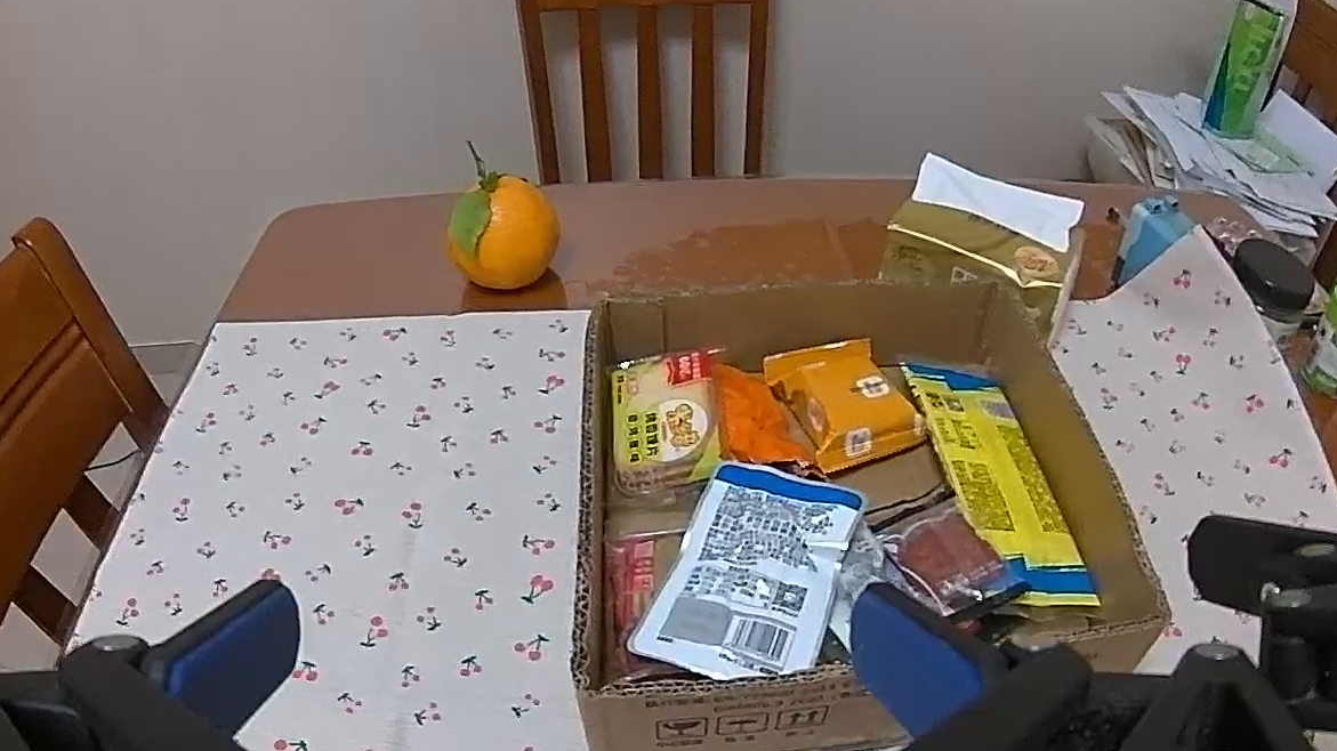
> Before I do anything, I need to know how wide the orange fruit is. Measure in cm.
7.9 cm.
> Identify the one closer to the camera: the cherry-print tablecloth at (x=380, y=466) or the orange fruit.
The cherry-print tablecloth.
